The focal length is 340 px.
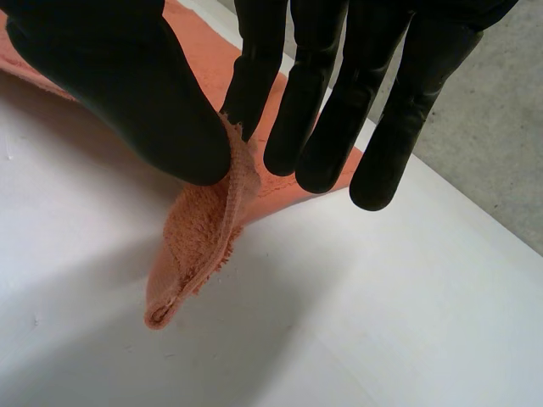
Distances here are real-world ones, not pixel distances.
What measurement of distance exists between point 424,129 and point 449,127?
0.04 meters

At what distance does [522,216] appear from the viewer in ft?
1.84

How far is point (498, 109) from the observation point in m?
0.55

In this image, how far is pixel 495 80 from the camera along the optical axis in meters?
0.54

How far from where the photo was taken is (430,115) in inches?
23.98

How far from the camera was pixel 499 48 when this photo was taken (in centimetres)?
53.3

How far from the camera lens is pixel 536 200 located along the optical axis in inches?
21.51

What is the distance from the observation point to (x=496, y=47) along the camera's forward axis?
0.53 metres

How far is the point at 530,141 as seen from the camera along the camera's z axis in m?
0.54

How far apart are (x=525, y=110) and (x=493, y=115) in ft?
0.14

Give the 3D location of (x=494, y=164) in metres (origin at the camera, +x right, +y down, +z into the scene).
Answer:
(0.388, -0.063, 0.569)

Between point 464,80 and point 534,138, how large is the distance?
0.14m

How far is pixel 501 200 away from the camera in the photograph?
1.883 ft

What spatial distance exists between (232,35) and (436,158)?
1.471ft

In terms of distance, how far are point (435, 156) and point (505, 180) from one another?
11.8 cm

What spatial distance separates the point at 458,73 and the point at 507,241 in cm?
29.1

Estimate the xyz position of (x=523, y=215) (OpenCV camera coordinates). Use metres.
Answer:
(0.432, 0.026, 0.561)

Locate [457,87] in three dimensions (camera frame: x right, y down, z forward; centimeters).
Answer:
(32.9, -19.6, 57.6)
